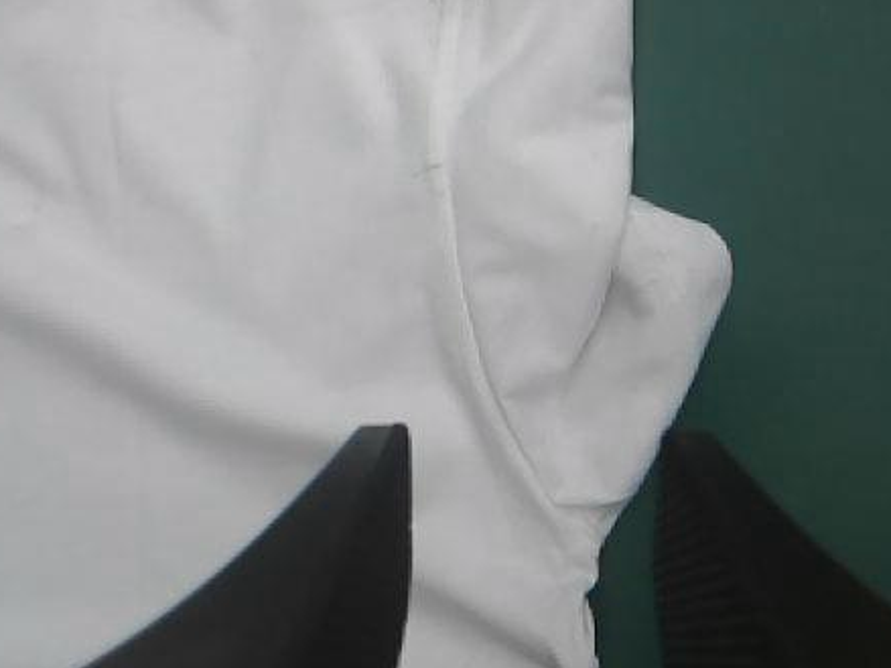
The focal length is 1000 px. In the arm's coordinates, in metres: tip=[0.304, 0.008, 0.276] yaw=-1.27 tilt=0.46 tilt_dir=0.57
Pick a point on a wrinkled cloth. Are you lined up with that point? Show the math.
Wrinkled cloth: pixel (254, 78)
Spot straight below the gripper: (603, 386)
Gap right in the picture ≈ -0.115 m
Gap up in the picture ≈ 0.098 m
Picture right, in the arm's axes = (cos(yaw), sin(yaw)) = (cos(-1.27), sin(-1.27)) = (0.296, -0.955)
Picture up, in the arm's axes = (-sin(yaw), cos(yaw)) = (0.955, 0.296)
Move = gap right × picture right + gap up × picture up = -0.115 × (0.296, -0.955) + 0.098 × (0.955, 0.296) = (0.060, 0.139) m
New position = tip + move = (0.304, 0.008) + (0.060, 0.139) = (0.364, 0.147) m
Length of the move = √(0.060² + 0.139²) = 0.151 m
Lined up (within 0.02 m)? 0.151 ≥ 0.02, so no
